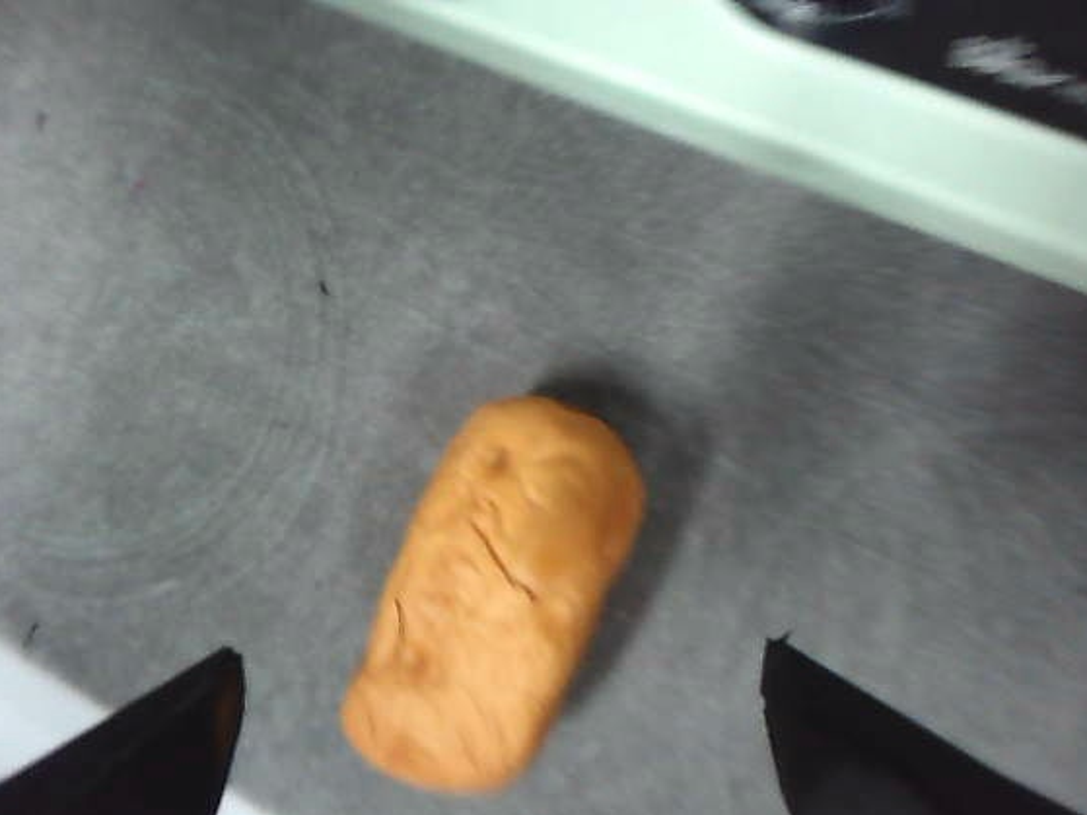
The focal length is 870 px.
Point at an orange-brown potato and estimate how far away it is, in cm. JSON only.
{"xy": [527, 520], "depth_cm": 18.3}
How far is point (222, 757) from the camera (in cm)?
11.4
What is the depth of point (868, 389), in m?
0.205
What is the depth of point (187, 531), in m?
0.256
